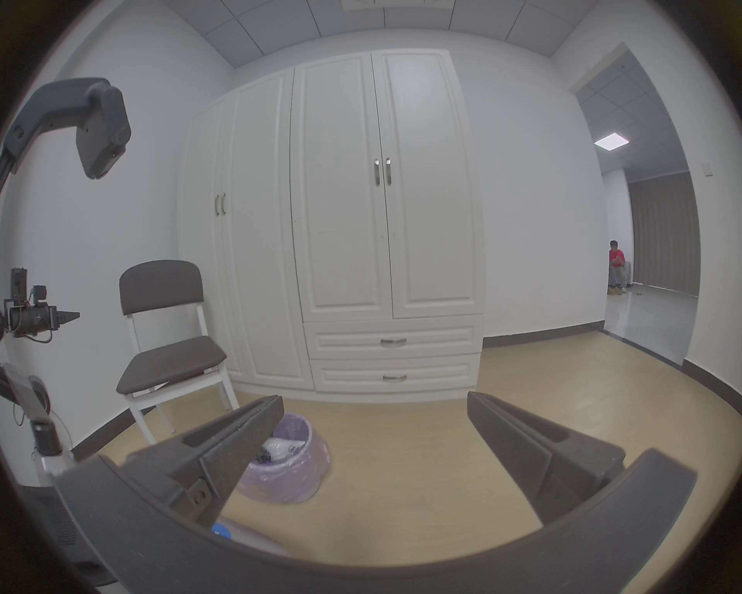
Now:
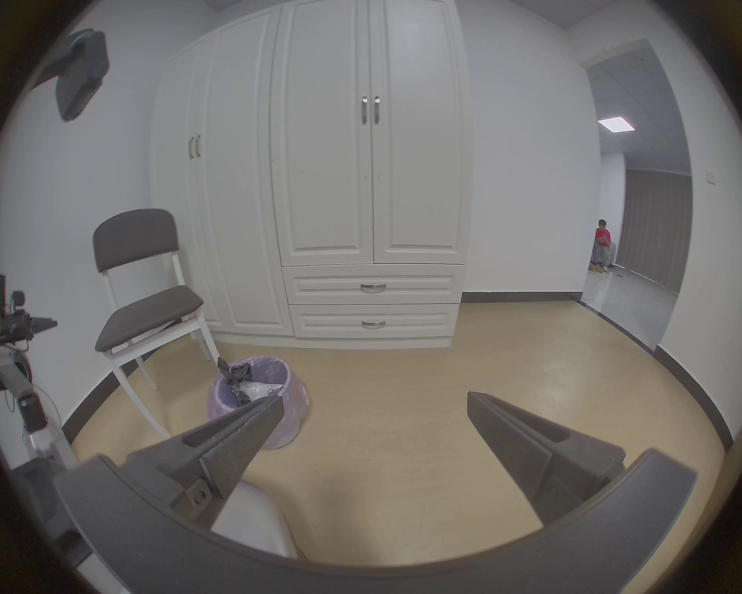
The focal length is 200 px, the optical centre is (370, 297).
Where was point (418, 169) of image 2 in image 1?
[431, 225]
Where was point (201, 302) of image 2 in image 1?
[224, 356]
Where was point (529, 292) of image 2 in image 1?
[550, 329]
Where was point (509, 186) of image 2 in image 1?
[518, 227]
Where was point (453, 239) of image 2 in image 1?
[470, 289]
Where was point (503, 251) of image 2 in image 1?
[520, 292]
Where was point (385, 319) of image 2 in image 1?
[407, 372]
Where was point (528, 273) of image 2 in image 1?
[548, 310]
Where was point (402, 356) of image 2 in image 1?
[425, 409]
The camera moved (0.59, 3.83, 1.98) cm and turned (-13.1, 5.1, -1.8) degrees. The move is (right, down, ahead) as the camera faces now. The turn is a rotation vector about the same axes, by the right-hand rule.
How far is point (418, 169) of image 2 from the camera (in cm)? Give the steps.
In image 1: (431, 225)
Lens distortion: too large to triangulate
Depth ≈ 66.5 cm
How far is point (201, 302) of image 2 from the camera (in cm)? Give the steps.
In image 1: (224, 356)
Lens distortion: too large to triangulate
Depth ≈ 53.3 cm
